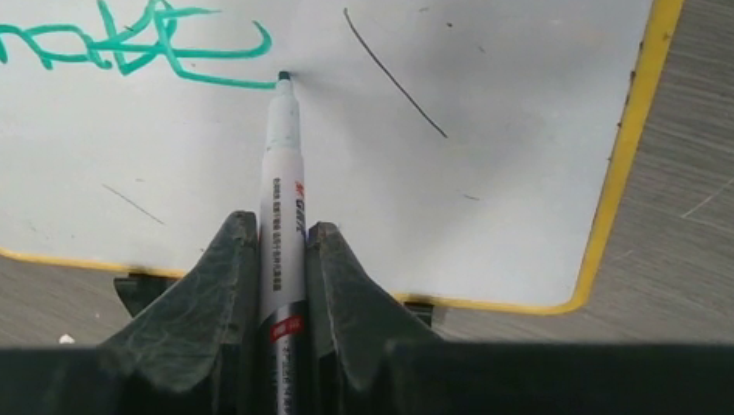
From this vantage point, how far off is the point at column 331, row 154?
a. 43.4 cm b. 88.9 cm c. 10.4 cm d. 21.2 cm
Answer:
d.
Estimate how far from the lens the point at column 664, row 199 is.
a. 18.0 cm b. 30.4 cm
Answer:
b.
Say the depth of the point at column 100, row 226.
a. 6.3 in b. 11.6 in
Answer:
b.
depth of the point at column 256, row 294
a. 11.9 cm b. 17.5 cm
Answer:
a.
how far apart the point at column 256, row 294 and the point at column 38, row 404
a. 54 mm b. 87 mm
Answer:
b.
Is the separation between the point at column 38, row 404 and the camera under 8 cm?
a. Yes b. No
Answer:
a.
